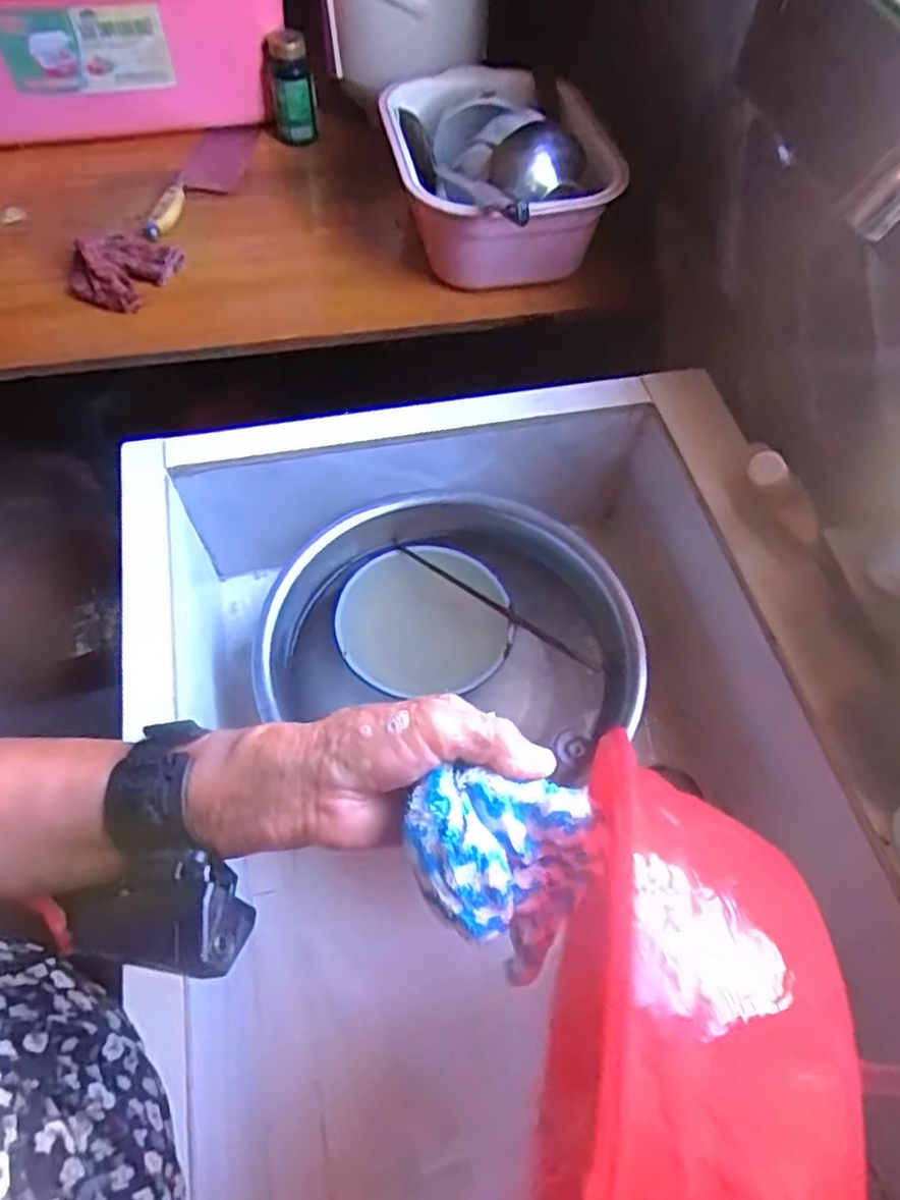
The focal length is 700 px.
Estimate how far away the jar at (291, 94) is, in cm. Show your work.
Opposite edges: (283, 28), (301, 146)
True span: about 14.8 cm
Apparent span = sqrt((301 - 283)^2 + (146 - 28)^2) = 119 px
Distance = focal length * true span / apparent span = 700 * 14.8 / 119 = 87.1 cm
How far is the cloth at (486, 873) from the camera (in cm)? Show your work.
Opposite edges: (512, 779), (513, 984)
True span: about 9.2 cm
Apparent span = sqrt((513 - 512)^2 + (984 - 779)^2) = 205 px
Distance = focal length * true span / apparent span = 700 * 9.2 / 205 = 31.4 cm
